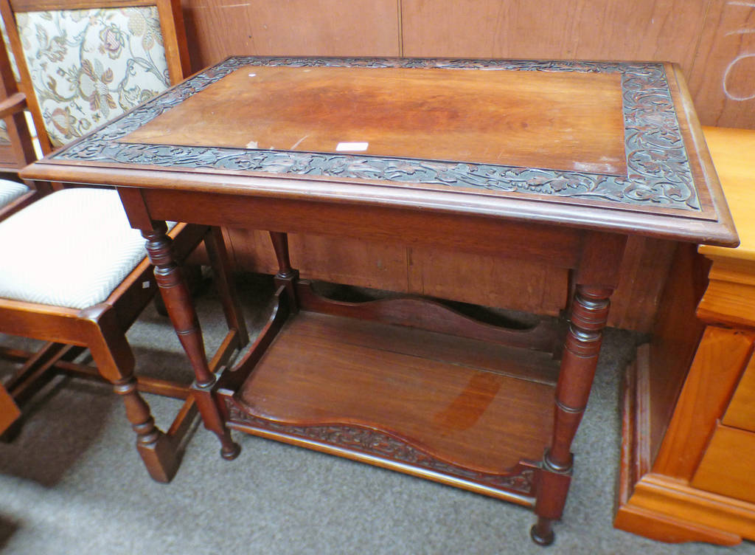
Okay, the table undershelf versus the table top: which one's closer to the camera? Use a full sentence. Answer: Comparing the table undershelf and the table top, the smaller distance from the camera belongs to the table top.
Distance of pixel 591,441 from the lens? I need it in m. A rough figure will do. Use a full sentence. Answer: By my estimate, pixel 591,441 is 1.22m from the camera.
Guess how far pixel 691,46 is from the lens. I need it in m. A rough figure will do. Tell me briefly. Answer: Pixel 691,46 lies at roughly 1.10m from the camera.
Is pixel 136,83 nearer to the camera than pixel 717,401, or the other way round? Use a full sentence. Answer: From the camera's viewpoint, the closer of pixel 717,401 and pixel 136,83 is pixel 717,401.
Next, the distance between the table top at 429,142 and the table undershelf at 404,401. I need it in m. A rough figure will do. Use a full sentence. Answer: A straight line from the table top at 429,142 to the table undershelf at 404,401 would be 0.52m long.
